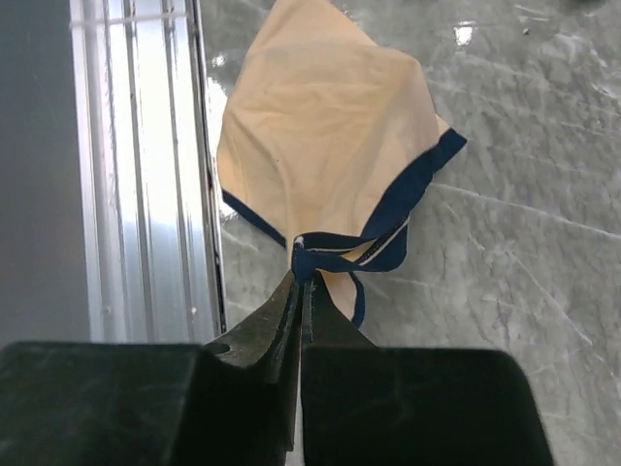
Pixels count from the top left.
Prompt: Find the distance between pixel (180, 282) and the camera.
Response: 27.7 cm

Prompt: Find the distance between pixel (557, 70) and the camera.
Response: 29.8 cm

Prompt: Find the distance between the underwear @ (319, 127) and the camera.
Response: 27.6 cm

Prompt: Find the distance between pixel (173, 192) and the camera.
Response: 28.2 cm

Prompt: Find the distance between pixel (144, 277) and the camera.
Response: 27.6 cm

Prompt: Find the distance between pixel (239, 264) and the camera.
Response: 28.0 cm

